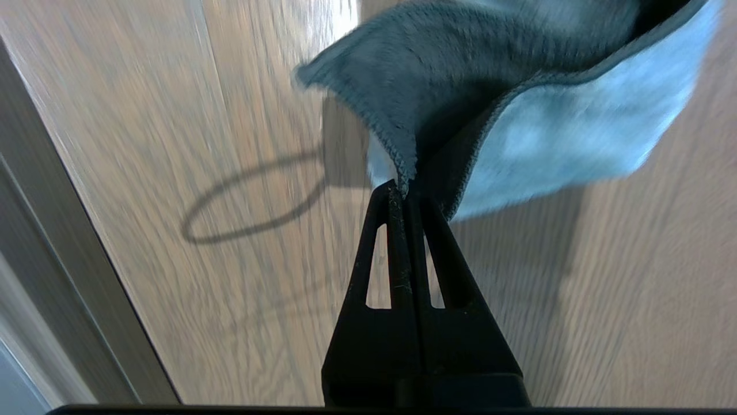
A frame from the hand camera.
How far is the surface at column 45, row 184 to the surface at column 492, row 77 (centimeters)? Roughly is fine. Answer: 26 cm
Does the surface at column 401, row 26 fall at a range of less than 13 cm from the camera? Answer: no
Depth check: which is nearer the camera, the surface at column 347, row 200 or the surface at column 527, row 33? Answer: the surface at column 527, row 33
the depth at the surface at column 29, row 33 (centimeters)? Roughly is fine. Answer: 19 cm
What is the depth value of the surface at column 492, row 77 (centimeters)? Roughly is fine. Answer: 18 cm
